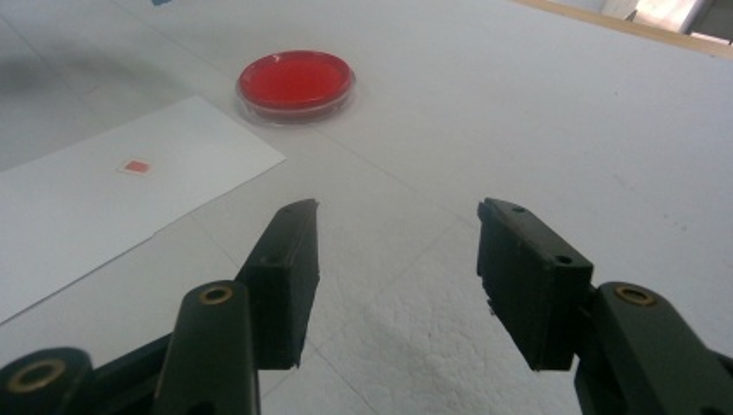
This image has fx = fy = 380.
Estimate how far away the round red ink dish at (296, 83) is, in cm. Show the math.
Physical span ≈ 7.5 cm
Opposite edges: (237, 86), (351, 86)
Span in the image = 351 - 237 = 114 px
Distance from the camera = focal length × physical span / span in the image = 380 × 7.5 / 114 = 25.0 cm
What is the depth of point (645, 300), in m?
0.06
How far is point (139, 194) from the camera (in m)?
0.20
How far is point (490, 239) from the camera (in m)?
0.09
